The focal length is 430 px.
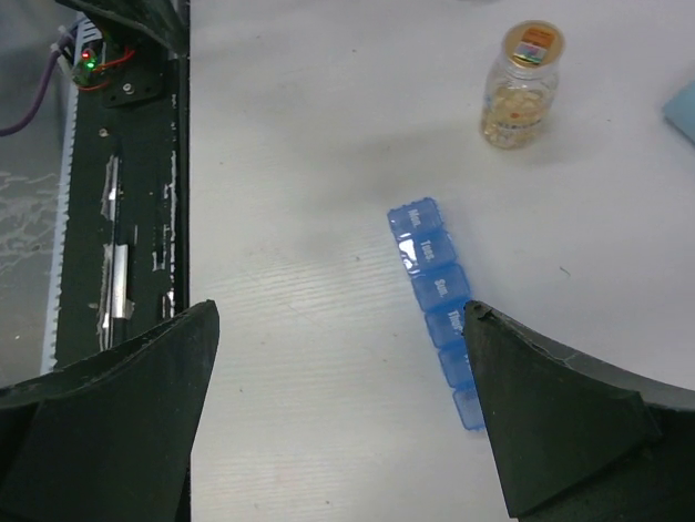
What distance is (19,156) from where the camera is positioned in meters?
0.457

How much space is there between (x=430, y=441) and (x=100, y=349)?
284 mm

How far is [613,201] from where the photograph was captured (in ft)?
1.097

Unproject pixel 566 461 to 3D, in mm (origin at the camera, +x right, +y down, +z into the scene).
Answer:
(42, 38, 82)

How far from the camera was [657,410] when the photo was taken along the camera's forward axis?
5.9 cm

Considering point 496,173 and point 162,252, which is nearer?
point 496,173

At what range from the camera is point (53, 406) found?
0.215 ft

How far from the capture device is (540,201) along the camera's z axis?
0.345 m

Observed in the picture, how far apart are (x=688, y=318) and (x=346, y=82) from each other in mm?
339

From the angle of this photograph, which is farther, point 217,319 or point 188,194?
point 188,194

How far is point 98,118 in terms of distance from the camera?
0.450 metres

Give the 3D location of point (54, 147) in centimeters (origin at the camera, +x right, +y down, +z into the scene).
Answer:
(-31.0, -12.0, 45.1)

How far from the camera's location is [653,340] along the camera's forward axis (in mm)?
301

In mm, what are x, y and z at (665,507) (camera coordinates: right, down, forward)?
(45, 35, 61)

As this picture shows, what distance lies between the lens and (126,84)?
1.458 ft

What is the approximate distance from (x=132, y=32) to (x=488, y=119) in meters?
0.374

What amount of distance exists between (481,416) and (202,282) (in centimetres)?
25.0

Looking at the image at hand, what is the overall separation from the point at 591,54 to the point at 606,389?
15.70 inches

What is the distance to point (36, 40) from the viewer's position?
512 mm

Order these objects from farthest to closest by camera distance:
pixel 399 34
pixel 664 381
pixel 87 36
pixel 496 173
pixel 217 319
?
1. pixel 87 36
2. pixel 399 34
3. pixel 496 173
4. pixel 664 381
5. pixel 217 319

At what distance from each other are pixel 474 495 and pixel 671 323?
0.601ft

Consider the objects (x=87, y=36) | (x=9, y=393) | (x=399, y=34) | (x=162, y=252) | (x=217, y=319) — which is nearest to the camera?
(x=9, y=393)

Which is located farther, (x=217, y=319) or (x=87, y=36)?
(x=87, y=36)
